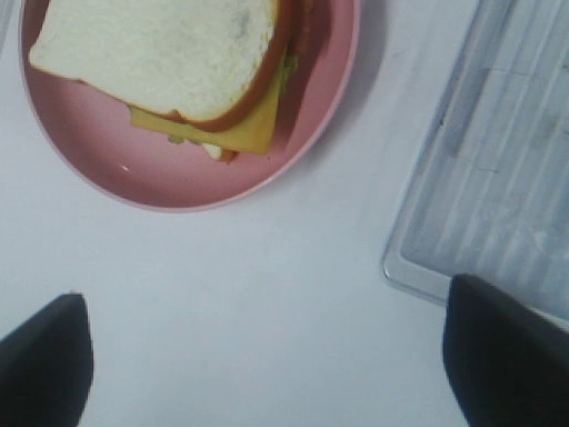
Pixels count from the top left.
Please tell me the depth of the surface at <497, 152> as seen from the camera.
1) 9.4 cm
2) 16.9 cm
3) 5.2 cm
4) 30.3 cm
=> 4)
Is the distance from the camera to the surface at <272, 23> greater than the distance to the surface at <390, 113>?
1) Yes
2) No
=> 2)
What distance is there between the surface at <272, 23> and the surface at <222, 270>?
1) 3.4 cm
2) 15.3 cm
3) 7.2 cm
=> 2)
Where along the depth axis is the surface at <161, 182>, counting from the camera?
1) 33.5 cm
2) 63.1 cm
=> 1)
